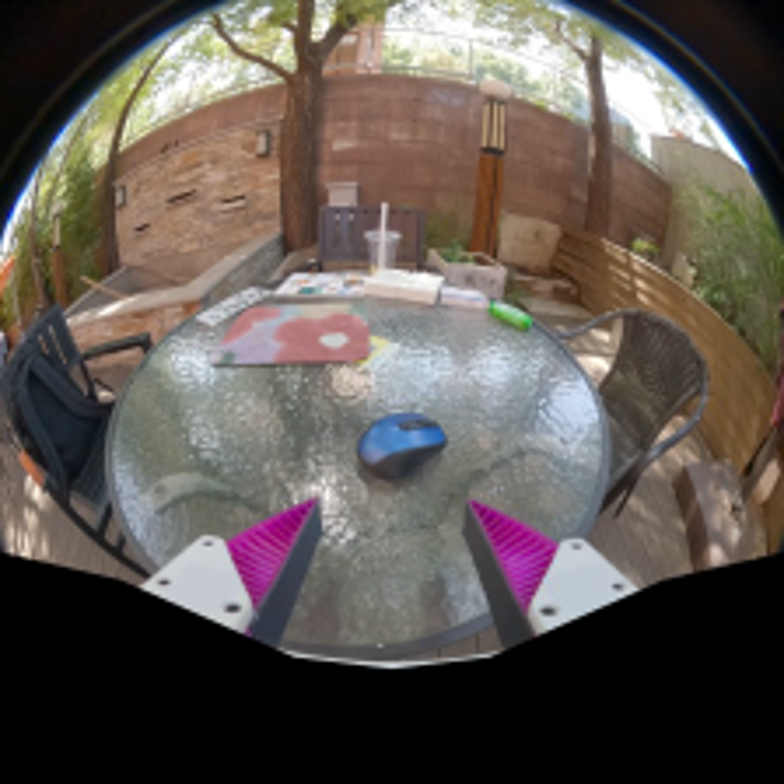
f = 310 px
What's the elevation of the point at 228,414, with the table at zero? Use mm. roughly 0 millimetres
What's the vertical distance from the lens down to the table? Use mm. roughly 242 millimetres
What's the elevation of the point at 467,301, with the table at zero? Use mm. roughly 17 millimetres
